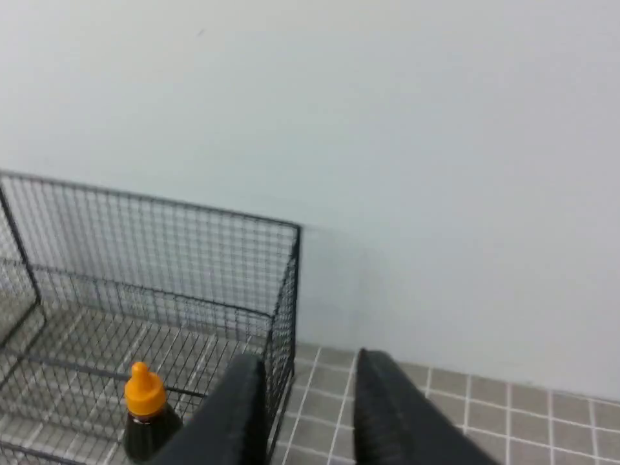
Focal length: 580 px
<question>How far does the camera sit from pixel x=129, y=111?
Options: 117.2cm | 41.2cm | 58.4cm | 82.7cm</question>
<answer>58.4cm</answer>
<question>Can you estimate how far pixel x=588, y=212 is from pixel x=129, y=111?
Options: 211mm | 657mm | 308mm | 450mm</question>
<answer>450mm</answer>
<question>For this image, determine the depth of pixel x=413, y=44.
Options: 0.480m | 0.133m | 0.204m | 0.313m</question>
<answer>0.480m</answer>
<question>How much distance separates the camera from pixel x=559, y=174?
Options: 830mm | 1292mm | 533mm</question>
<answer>533mm</answer>
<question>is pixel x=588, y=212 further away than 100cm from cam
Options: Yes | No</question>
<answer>No</answer>
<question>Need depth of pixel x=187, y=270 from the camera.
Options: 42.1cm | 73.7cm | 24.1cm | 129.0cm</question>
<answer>73.7cm</answer>
